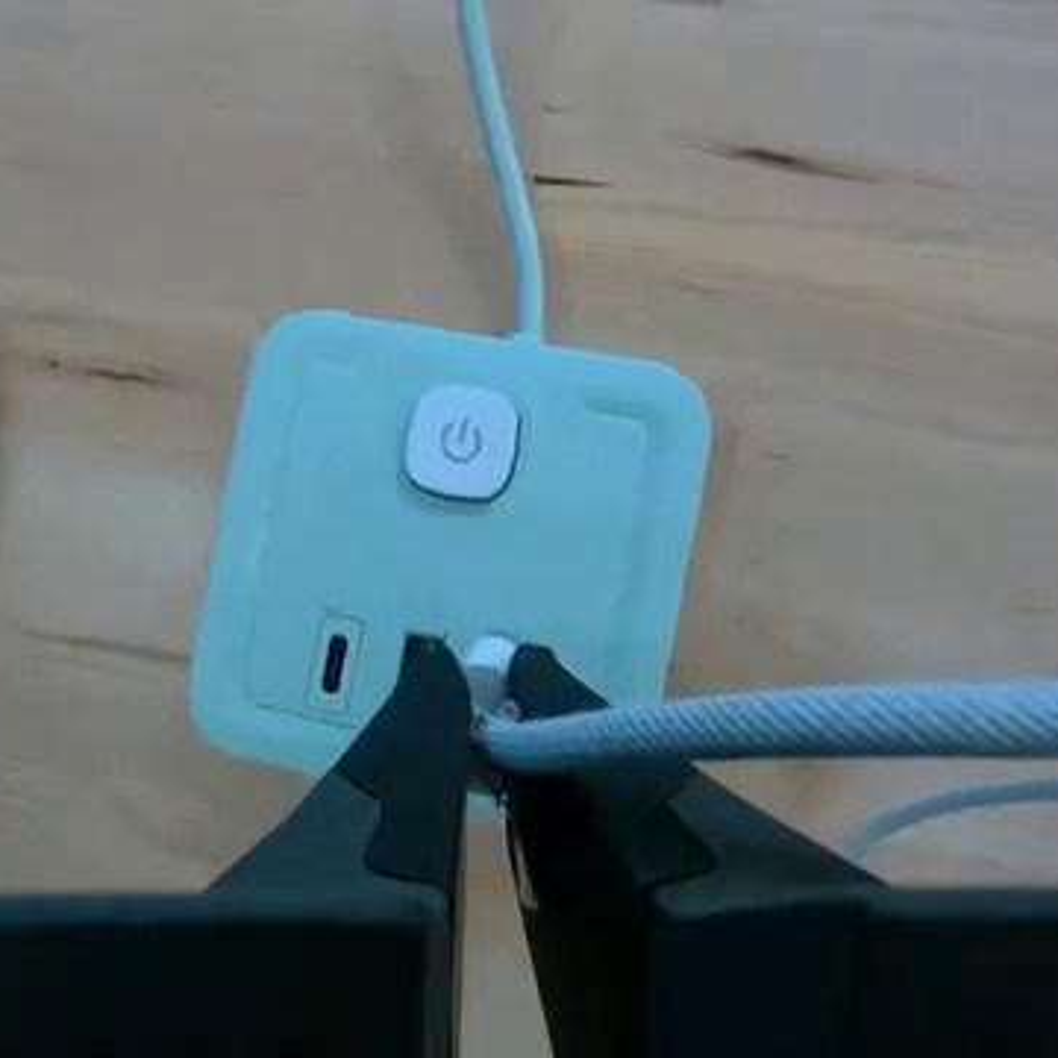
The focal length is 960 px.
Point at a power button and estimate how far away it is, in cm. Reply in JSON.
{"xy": [462, 451], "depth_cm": 13.1}
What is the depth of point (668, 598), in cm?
12.8
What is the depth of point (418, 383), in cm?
13.4
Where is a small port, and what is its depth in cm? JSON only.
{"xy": [333, 662], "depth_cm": 13.5}
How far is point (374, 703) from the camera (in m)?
0.134
